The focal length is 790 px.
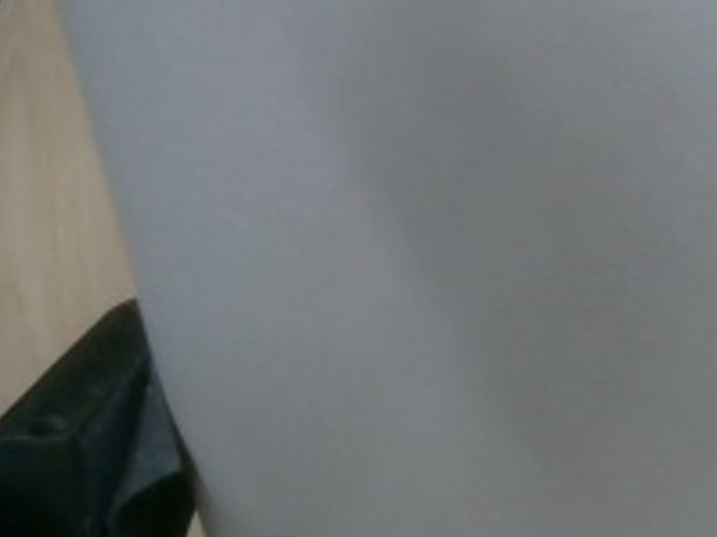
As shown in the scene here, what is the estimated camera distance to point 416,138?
0.045m

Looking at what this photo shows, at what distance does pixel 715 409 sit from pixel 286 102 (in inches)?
1.42

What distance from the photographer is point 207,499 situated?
0.221 feet

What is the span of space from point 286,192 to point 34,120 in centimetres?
29.2

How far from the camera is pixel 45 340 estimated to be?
0.740ft

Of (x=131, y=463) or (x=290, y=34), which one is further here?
(x=131, y=463)

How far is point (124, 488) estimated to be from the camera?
6.9 cm

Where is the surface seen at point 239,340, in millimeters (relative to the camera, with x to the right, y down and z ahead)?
(-8, 5, 54)

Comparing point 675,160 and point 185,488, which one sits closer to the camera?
point 675,160

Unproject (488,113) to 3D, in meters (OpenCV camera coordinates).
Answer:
(0.007, -0.009, 0.044)

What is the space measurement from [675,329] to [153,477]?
46mm

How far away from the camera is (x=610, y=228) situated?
4.7 cm

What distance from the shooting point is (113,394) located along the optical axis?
0.232 feet

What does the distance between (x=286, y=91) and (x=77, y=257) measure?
0.222m

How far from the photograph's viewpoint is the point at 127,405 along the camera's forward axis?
2.84 inches

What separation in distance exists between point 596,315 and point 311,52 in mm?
24

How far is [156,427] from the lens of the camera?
74 millimetres

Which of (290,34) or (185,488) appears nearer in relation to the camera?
(290,34)

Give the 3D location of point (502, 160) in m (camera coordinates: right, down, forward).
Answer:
(0.008, -0.006, 0.045)

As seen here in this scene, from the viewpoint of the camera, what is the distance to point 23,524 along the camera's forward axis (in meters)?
0.065
